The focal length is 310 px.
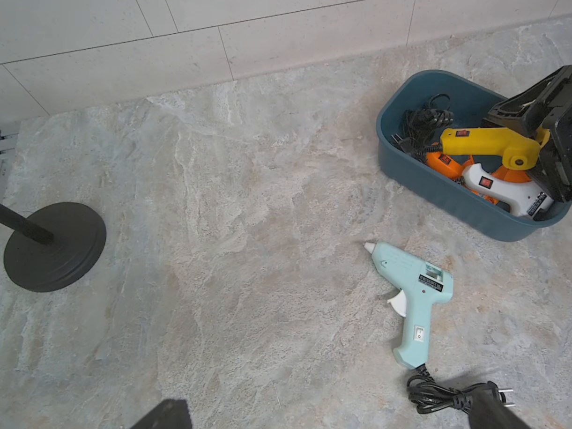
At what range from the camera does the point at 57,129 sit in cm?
54.0

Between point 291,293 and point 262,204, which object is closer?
point 291,293

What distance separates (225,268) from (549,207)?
39.4 cm

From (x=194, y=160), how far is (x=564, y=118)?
43.7cm

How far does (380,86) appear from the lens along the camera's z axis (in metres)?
0.510

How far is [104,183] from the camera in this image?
48.1 centimetres

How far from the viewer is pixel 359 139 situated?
46.4 centimetres

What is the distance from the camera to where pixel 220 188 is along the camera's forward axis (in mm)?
451

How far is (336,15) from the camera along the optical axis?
0.516 m

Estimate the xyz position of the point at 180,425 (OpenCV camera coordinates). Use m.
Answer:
(-0.029, 0.055, 0.091)

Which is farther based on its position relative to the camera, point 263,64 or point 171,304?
point 263,64

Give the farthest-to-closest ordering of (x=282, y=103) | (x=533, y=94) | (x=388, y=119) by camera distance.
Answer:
(x=282, y=103), (x=388, y=119), (x=533, y=94)

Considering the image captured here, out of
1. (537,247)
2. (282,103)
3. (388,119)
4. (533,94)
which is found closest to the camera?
(533,94)

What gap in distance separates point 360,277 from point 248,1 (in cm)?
40.6

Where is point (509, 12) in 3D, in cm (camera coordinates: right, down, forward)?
(41.7, -35.2, 54.8)

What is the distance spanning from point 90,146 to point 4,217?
0.574 ft

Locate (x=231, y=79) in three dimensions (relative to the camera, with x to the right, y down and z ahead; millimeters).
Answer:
(-90, -217, 576)

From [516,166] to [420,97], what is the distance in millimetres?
200

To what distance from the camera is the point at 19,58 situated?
50.7 centimetres

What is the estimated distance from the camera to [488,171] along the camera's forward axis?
37.3 centimetres

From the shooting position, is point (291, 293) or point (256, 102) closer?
point (291, 293)

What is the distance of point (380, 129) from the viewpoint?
16.11 inches

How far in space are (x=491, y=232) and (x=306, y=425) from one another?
29.7cm
